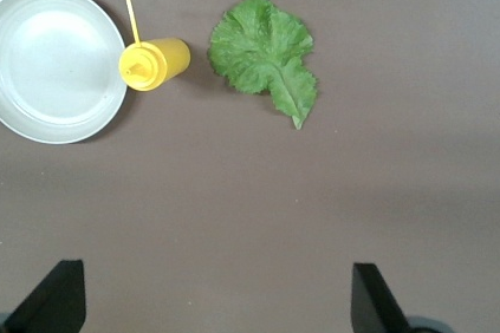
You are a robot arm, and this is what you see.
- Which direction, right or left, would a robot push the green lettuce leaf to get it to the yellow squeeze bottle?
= left
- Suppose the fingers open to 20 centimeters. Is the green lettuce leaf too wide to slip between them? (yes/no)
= no
